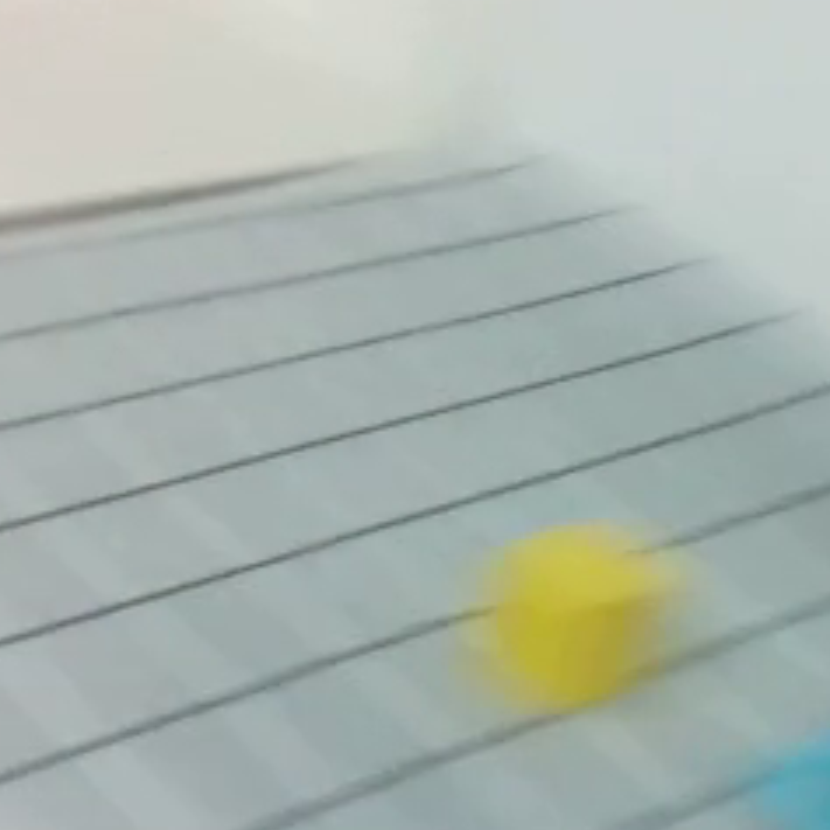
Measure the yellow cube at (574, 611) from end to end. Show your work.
Real size: about 5.1 cm
Endpoints: (551, 705), (596, 525)
Size in pixels = sqrt((596 - 551)^2 + (705 - 525)^2) = 186 px
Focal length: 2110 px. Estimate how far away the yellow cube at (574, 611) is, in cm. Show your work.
Distance from the camera = focal length * real size / size in pixels = 2110 * 5.1 / 186 = 57.9 cm
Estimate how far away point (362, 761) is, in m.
0.53
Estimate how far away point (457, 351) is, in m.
0.72
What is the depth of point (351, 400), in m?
0.68
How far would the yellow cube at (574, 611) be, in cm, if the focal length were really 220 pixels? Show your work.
Distance from the camera = focal length * real size / size in pixels = 220 * 5.1 / 186 = 6.0 cm
